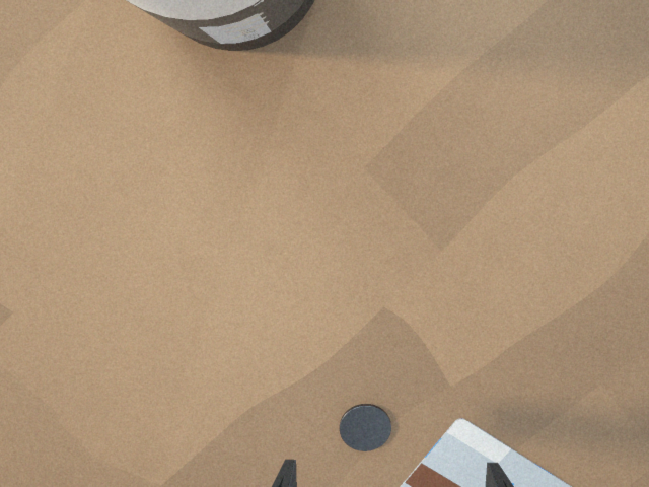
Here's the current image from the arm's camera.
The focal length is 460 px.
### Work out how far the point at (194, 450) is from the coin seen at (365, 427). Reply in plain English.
Approximately 0.078 m.

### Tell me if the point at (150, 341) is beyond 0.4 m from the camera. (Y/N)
N

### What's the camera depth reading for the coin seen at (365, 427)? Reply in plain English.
Its depth is about 0.202 m.

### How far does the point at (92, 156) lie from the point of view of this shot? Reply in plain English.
It's 0.180 m away.

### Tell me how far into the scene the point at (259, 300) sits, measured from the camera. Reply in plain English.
Around 0.191 m.

